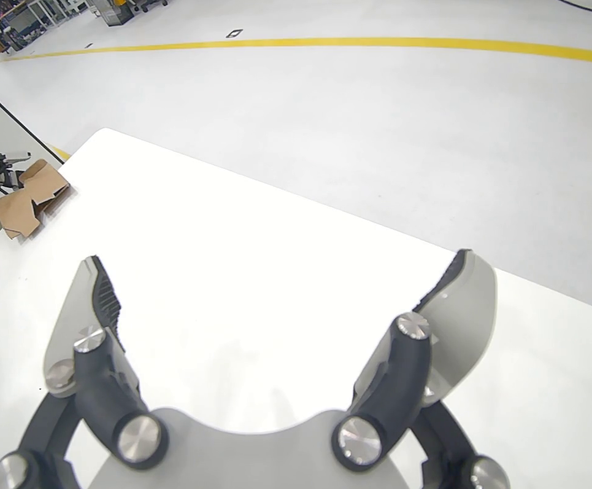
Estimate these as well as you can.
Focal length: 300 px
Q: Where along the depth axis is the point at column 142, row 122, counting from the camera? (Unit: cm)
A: 177.8
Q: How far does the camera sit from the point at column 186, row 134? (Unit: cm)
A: 160.2
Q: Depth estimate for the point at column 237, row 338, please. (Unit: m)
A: 0.319
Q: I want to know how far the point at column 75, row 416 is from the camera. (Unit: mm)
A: 71
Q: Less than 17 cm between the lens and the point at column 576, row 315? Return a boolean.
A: false
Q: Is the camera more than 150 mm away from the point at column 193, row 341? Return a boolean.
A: true
